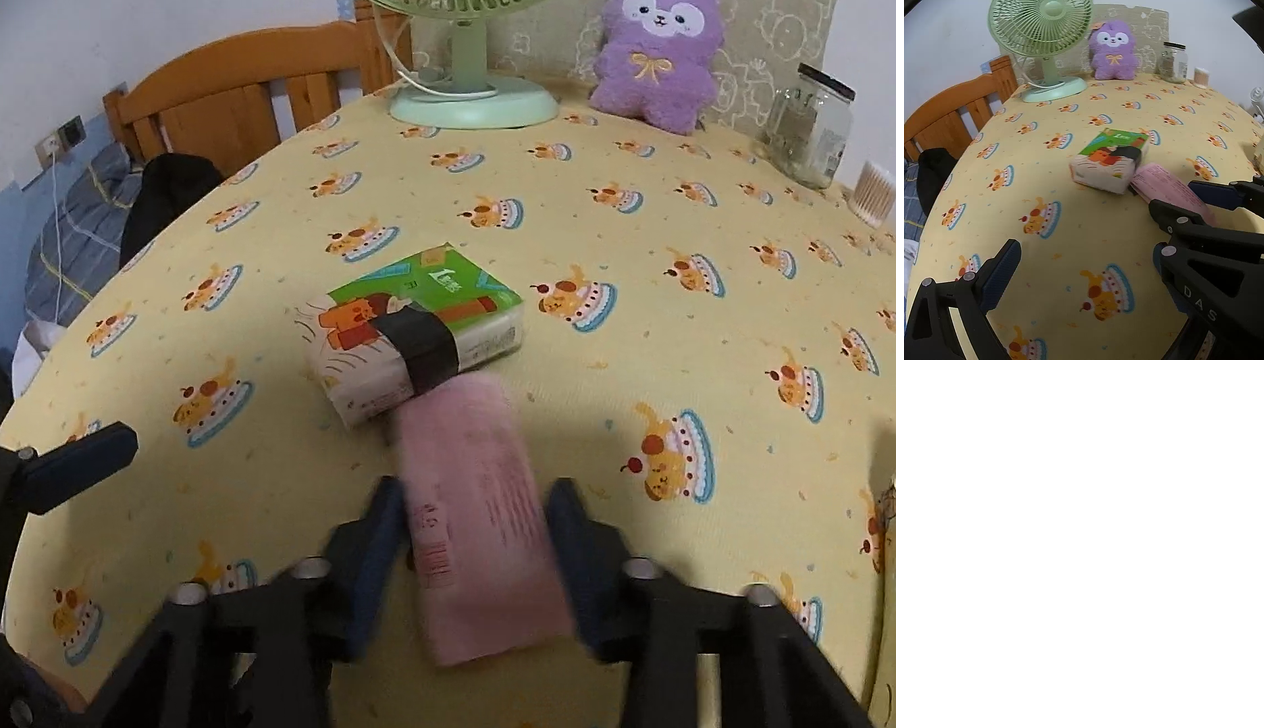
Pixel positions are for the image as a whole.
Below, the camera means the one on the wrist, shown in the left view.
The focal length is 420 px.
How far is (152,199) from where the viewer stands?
55.5 cm

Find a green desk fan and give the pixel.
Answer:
[465,3]

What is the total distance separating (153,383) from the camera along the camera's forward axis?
0.535 ft

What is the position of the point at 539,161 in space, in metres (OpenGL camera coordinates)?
(0.065, 0.150, -0.278)

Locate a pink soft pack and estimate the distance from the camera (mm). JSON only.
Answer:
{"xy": [480, 517], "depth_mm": 110}

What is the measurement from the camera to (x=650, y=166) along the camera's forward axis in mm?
281

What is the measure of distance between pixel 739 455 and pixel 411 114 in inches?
14.97

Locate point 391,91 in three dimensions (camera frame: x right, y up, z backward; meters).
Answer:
(-0.075, 0.337, -0.431)

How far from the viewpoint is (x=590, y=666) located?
89mm

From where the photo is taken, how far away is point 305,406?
151 mm

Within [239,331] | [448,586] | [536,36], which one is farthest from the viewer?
[536,36]

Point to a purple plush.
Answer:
(657,44)

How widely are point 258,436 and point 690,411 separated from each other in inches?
6.47

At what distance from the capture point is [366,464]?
135 millimetres

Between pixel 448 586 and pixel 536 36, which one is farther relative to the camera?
pixel 536 36

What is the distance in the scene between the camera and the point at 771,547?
10.1cm

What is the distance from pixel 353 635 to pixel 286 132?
83.3cm

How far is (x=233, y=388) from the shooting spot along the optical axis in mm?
158

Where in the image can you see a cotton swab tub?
(873, 192)

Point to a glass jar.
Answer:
(809,125)

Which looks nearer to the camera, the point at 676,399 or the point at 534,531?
the point at 534,531

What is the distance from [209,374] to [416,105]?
0.319m
